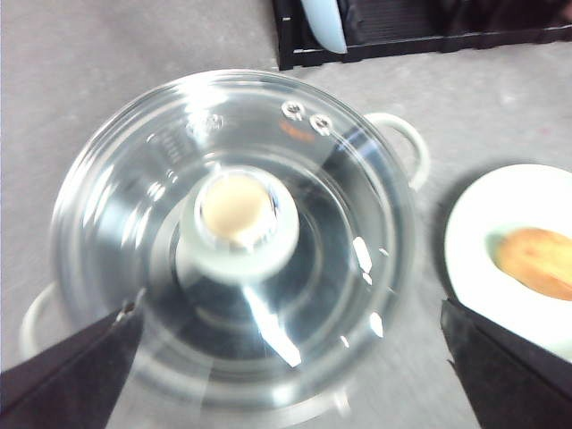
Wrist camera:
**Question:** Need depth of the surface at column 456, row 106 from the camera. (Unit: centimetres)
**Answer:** Depth: 47.3 cm.

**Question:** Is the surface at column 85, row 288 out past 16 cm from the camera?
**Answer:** Yes.

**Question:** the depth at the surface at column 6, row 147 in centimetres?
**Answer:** Roughly 42.4 cm from the viewpoint.

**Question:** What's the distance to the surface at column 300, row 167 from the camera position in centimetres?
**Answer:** 35.3 cm or so.

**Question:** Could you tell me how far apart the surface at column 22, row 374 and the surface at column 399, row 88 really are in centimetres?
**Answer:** About 46.4 cm.

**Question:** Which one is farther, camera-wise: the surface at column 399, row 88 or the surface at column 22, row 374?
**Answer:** The surface at column 399, row 88, by depth.

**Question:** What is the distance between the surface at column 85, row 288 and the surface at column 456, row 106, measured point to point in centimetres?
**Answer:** 42.0 cm or so.

